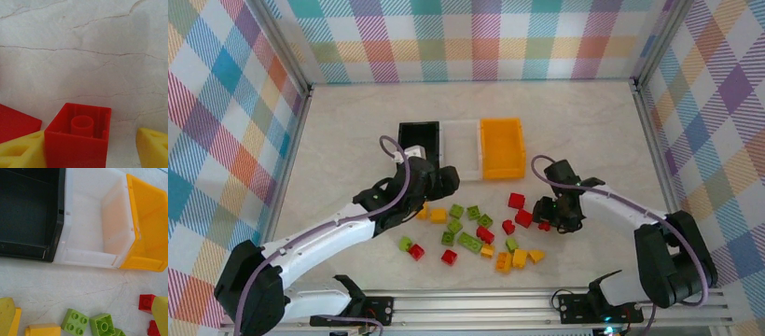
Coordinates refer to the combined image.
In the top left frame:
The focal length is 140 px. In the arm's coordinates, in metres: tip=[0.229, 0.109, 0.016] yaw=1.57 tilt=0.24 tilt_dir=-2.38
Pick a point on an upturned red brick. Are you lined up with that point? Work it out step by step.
Upturned red brick: at (77, 137)
Where the gripper would land: (95, 135)
Offset right in the picture ~ -0.005 m
Offset up in the picture ~ 0.015 m
Picture right, in the arm's axes = (cos(yaw), sin(yaw)) = (cos(1.57), sin(1.57)) = (0.001, 1.000)
Picture up, in the arm's axes = (-sin(yaw), cos(yaw)) = (-1.000, 0.001)
Move = offset right * picture right + offset up * picture up = -0.005 * (0.001, 1.000) + 0.015 * (-1.000, 0.001) = (-0.015, -0.005) m
Goal = tip + move = (0.229, 0.109) + (-0.015, -0.005) = (0.214, 0.104) m
Distance to move = sqrt((-0.015)**2 + (-0.005)**2) = 0.016 m
Lined up (within 0.02 m)? 0.016 < 0.02, so yes
